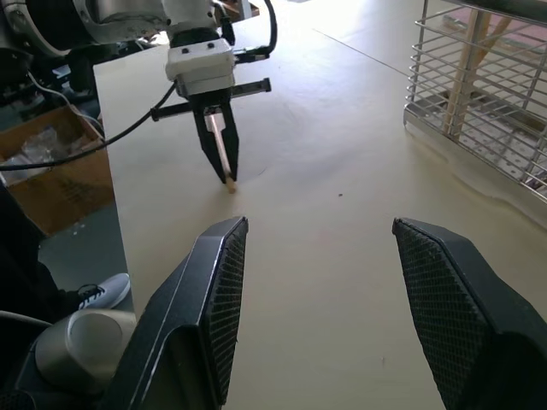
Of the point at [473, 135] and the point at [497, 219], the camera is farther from the point at [473, 135].
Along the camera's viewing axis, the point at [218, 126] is 31.6 centimetres out.
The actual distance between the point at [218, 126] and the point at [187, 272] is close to 26.2 centimetres.
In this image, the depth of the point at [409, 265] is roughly 9.2 centimetres.
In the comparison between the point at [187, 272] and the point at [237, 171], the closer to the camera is the point at [187, 272].
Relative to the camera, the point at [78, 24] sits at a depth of 30.3 centimetres.
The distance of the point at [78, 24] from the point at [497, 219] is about 39.7 centimetres.
